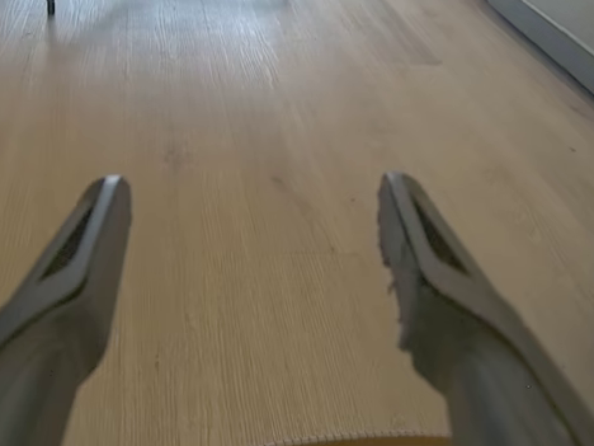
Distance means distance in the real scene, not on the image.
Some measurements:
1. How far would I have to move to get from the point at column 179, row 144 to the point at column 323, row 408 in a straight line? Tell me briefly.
Best guess: 49.5 centimetres.
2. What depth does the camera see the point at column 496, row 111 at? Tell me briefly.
123.7 centimetres or so.
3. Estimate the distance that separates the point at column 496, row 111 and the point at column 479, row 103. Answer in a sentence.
The distance is about 3.9 centimetres.
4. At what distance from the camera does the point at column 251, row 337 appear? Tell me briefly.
Depth: 74.0 centimetres.
